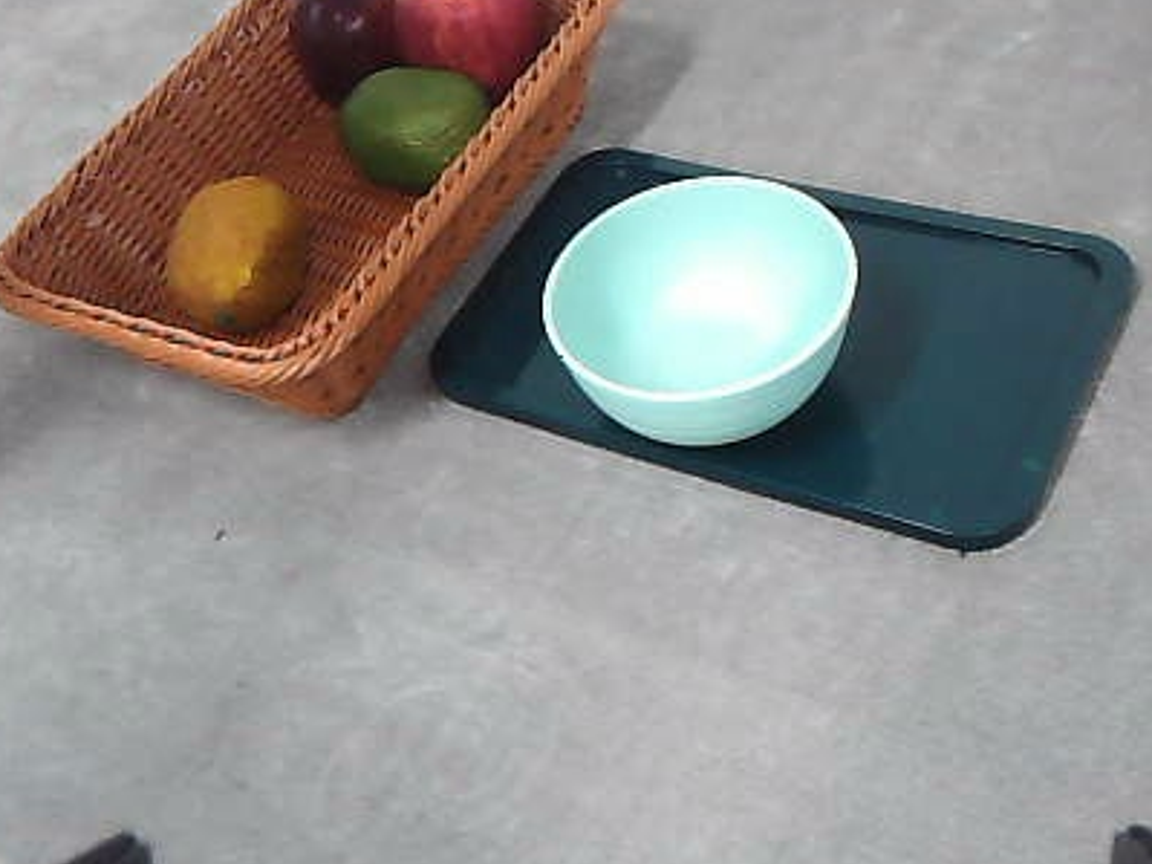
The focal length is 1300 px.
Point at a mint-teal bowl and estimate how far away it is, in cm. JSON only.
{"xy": [700, 304], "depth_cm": 54.4}
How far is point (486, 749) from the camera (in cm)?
46.1
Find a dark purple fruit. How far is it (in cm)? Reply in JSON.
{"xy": [347, 21], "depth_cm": 63.0}
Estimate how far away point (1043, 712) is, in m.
0.432
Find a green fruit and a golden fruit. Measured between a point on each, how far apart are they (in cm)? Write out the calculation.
Green fruit: pixel (414, 125), depth: about 58.9 cm
Golden fruit: pixel (238, 249), depth: about 56.4 cm
Gap in the image plane: about 9.5 cm
Depth gap = 58.9 - 56.4 = 2.5 cm
Distance = sqrt(gap in the image plane^2 + depth gap^2) = sqrt(9.5^2 + 2.5^2) = 9.8 cm
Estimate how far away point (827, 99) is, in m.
0.635
